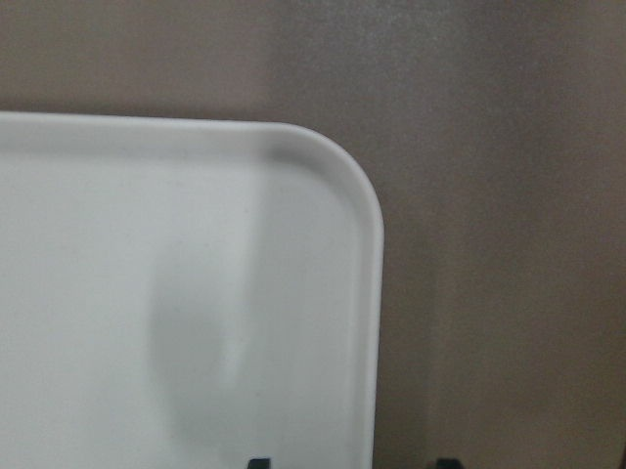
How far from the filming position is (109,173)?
0.154 metres

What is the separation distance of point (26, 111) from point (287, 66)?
0.092m

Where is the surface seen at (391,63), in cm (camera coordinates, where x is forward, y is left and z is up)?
(15.2, -2.6, 5.7)

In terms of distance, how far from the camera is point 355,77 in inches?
5.98

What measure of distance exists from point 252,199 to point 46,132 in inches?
2.82

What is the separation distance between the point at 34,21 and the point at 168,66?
0.050 m

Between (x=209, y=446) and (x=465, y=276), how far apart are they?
0.337 feet

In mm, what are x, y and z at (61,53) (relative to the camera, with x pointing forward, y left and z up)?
(156, 88, 62)

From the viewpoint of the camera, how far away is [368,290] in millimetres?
147

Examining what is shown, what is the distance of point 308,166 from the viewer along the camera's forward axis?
15.2 cm

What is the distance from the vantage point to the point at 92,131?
5.83 inches

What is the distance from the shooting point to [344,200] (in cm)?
15.2

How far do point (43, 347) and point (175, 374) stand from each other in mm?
46

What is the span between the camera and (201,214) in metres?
0.153

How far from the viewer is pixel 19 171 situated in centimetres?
15.5

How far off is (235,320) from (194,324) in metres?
0.014

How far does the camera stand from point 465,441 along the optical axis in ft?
0.494

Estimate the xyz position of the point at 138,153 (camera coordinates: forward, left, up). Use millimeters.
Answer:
(154, 60, 27)
